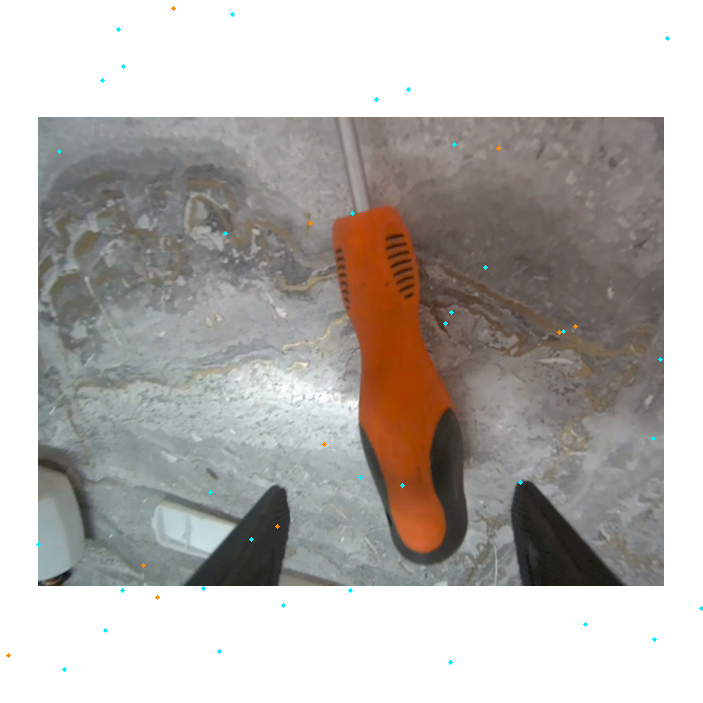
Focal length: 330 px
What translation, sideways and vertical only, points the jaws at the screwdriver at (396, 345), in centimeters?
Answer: Right by 0.1 centimeters / up by 4.2 centimeters.
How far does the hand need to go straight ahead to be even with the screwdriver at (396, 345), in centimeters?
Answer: 1.4 centimeters.
